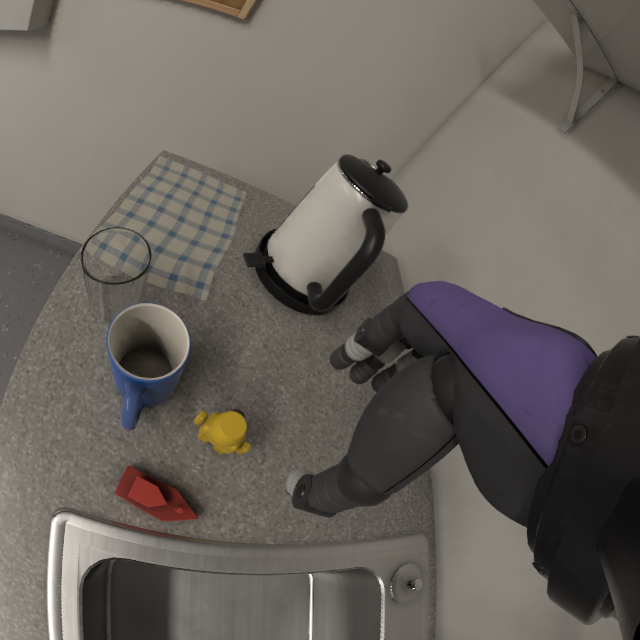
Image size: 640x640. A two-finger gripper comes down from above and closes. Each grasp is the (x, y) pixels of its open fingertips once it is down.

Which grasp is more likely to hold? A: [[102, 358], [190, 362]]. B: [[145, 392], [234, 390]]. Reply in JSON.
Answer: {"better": "A", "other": "finger_hits_object"}

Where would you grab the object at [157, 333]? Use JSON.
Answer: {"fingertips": [[105, 374], [192, 359]]}

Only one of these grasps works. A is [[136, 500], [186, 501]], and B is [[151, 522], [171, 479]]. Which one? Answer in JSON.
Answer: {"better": "B", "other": "too_narrow"}

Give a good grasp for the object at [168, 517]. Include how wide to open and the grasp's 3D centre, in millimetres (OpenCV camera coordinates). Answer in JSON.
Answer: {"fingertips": [[147, 524], [169, 475]], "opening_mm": 60, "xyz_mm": [-165, 183, 243]}

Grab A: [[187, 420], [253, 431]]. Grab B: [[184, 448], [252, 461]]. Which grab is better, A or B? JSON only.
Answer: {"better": "A", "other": "slips"}

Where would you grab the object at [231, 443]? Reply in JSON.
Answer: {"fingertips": [[222, 459], [226, 404]]}

